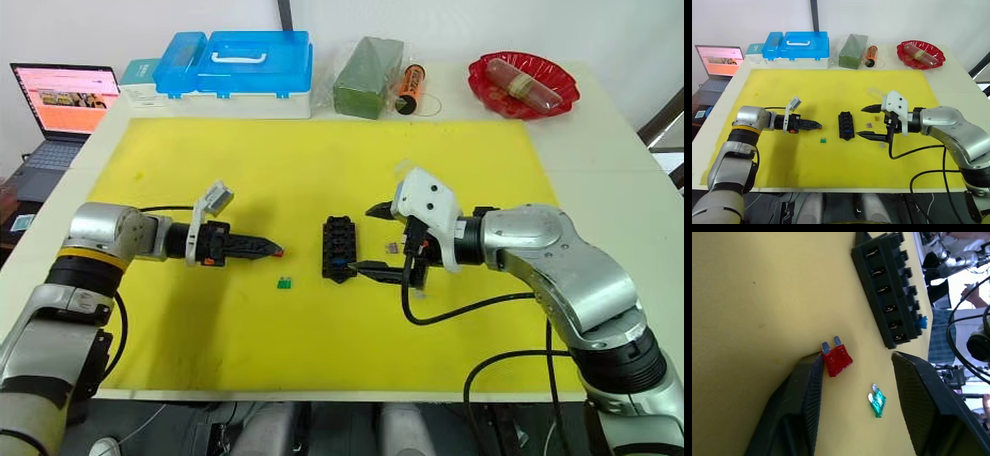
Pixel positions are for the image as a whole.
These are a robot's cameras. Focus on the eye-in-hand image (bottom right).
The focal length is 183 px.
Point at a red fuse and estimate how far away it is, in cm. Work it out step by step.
Position in the image: (838, 360)
Opposite edges: (826, 342), (842, 370)
Size in pixels = sqrt((842 - 826)**2 + (370 - 342)**2) = 32 px
True size ~ 1.8 cm
Depth = focal length * true size / size in pixels = 183 * 1.8 / 32 = 10.3 cm
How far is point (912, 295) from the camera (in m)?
0.16
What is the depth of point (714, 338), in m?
0.06
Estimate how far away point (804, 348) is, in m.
0.09
